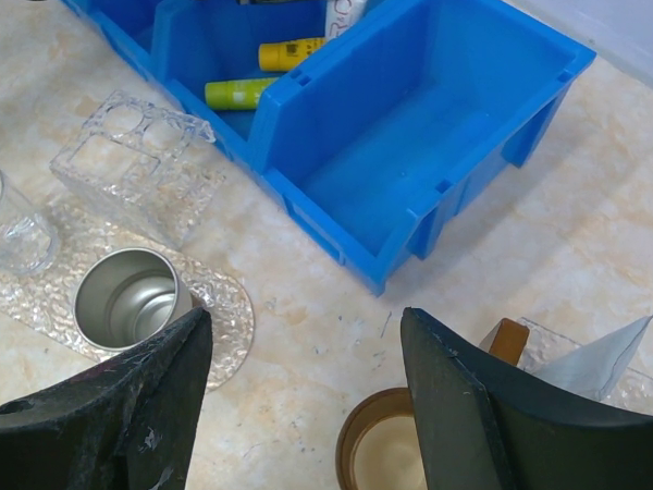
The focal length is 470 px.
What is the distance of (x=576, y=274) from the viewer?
0.404 metres

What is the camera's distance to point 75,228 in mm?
462

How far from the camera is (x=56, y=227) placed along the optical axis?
0.465 meters

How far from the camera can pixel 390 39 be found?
0.405 meters

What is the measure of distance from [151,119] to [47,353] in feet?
0.862

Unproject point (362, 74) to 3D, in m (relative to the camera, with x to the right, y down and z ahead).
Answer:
(0.031, -0.147, 0.409)

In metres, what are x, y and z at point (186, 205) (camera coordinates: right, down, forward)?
(-0.138, -0.039, 0.462)

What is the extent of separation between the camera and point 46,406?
72 millimetres

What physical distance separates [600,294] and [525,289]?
6.1cm

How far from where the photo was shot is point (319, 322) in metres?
0.402

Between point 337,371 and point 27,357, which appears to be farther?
point 27,357

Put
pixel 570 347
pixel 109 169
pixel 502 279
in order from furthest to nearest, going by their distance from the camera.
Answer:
pixel 109 169
pixel 502 279
pixel 570 347

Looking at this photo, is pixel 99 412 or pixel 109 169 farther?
pixel 109 169

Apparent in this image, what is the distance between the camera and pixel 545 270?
0.407m

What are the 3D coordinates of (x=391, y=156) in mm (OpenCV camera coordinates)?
(63, -87, 465)

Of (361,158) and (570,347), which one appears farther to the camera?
(361,158)

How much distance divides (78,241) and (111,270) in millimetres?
127

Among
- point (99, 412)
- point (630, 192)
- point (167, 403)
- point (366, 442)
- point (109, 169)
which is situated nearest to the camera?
point (99, 412)

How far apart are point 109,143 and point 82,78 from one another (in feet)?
0.364

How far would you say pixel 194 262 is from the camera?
17.10 inches

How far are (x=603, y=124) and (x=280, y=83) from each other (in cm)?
32.6

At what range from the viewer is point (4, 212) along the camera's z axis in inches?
14.63

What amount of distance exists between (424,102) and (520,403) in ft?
1.487
